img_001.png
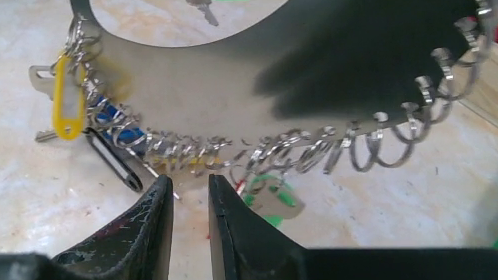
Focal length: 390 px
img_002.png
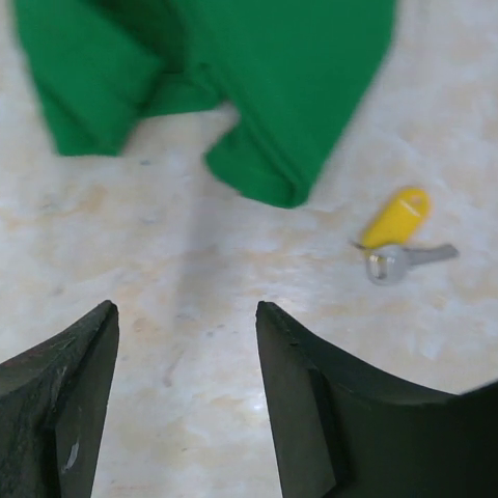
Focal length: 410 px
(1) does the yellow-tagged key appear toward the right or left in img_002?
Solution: right
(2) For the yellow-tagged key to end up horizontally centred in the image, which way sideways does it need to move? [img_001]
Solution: right
